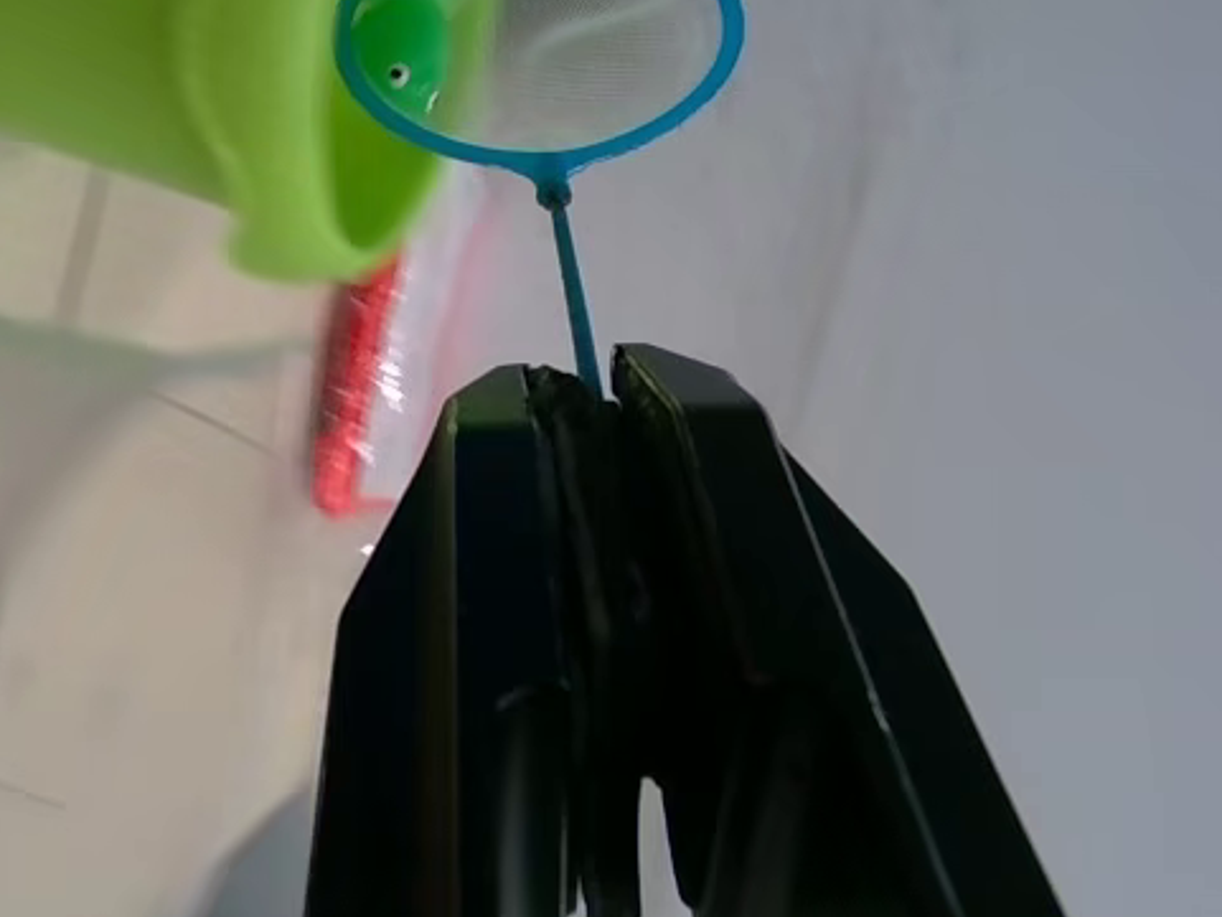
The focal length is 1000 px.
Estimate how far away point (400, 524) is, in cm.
6.9
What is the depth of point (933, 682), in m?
0.061
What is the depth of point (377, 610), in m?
0.064
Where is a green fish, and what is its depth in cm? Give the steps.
Position in the image: (417, 31)
Opposite edges: (356, 11), (448, 11)
Span in the image = 448 - 356 = 92 px
Actual span: about 1.6 cm
Depth = focal length * actual span / span in the image = 1000 * 1.6 / 92 = 17.4 cm
